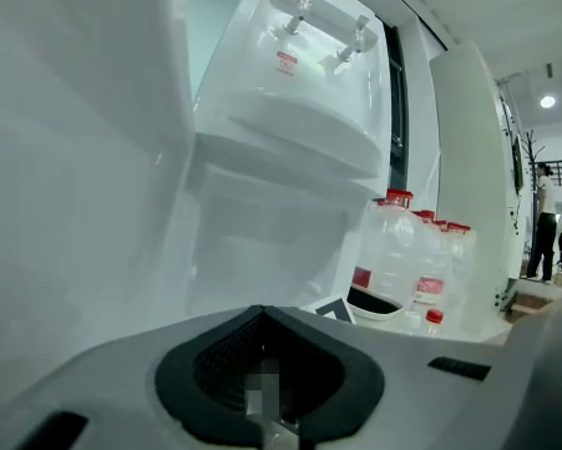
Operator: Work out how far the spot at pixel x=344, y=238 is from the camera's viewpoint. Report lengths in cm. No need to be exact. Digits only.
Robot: 31
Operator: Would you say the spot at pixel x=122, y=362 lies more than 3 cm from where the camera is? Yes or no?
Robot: yes
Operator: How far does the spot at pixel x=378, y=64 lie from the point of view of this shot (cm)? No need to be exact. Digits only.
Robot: 28
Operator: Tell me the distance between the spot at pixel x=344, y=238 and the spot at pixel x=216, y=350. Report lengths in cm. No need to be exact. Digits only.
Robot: 28
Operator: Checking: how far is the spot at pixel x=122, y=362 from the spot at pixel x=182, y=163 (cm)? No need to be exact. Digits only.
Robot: 18
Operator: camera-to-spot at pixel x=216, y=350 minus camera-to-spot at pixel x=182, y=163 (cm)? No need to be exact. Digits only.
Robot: -11
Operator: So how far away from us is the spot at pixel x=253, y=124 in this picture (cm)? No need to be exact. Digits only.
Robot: 19
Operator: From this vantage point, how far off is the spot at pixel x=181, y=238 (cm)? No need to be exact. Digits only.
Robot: 21
